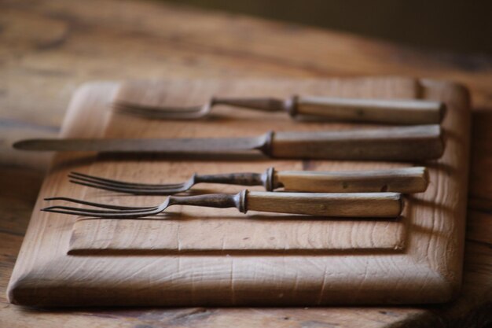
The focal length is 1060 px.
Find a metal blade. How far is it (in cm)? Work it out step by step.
Location: (145, 145)
Edges: (13, 145), (263, 141)
Apparent size = √((263 − 13)² + (145 − 141)²) = 250 px
Actual size ≈ 14.0 cm
Distance = focal length × actual size ÷ apparent size = 1060 × 14.0 ÷ 250 = 59.4 cm
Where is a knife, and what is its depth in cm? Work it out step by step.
Location: (277, 143)
Edges: (13, 146), (441, 143)
Apparent size = √((441 − 13)² + (146 − 143)²) = 428 px
Actual size ≈ 23.5 cm
Distance = focal length × actual size ÷ apparent size = 1060 × 23.5 ÷ 428 = 58.2 cm
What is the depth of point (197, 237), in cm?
53.1
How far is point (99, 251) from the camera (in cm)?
53.1
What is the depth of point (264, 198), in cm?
53.4
